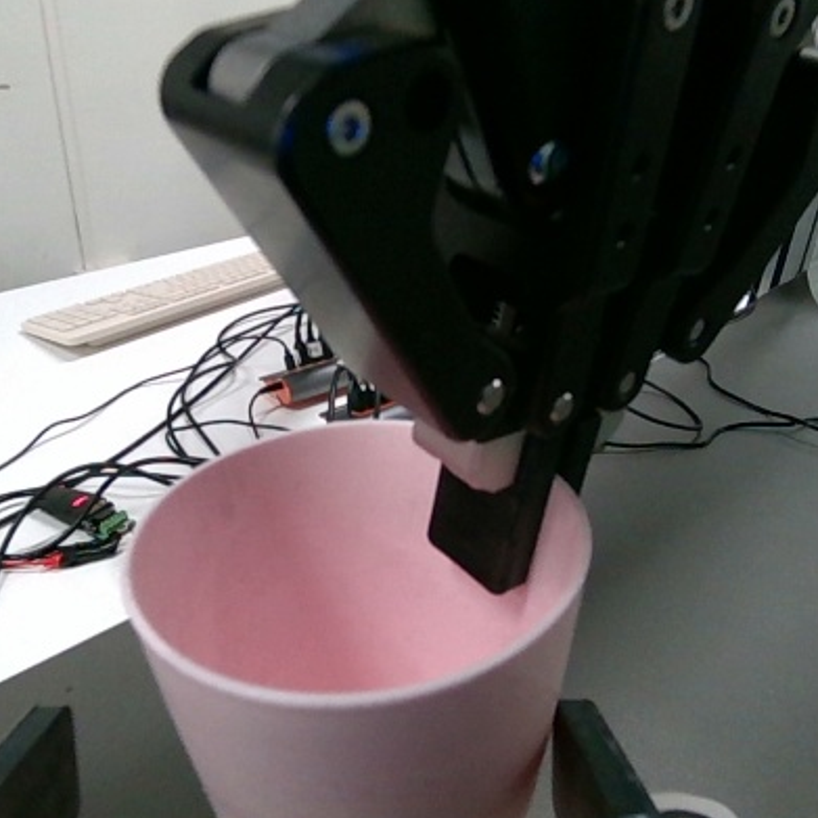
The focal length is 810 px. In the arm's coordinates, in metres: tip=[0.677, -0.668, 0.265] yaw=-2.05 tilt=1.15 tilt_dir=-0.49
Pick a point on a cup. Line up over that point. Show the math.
Cup: pixel (362, 699)
Where the gripper would land: (315, 754)
Offset right in the image ≈ 0.009 m
Offset up in the image ≈ -0.032 m (measured in the arm's xy plane; from this camera angle, the point appears above the landing spot)
Image right, in the arm's axes = (cos(yaw), sin(yaw)) = (cos(-2.05), sin(-2.05)) = (-0.461, -0.887)
Image up, in the arm's axes = (-sin(yaw), cos(yaw)) = (0.887, -0.461)
Move = offset right · image right + offset up · image up = 0.009 · (-0.461, -0.887) + (-0.032) · (0.887, -0.461) = (-0.033, 0.007) m
New position = tip + move = (0.677, -0.668) + (-0.033, 0.007) = (0.644, -0.661) m
Length of the move = √((-0.033)² + 0.007²) = 0.034 m
Already lined up (within 0.02 m)? 0.034 ≥ 0.02, so no
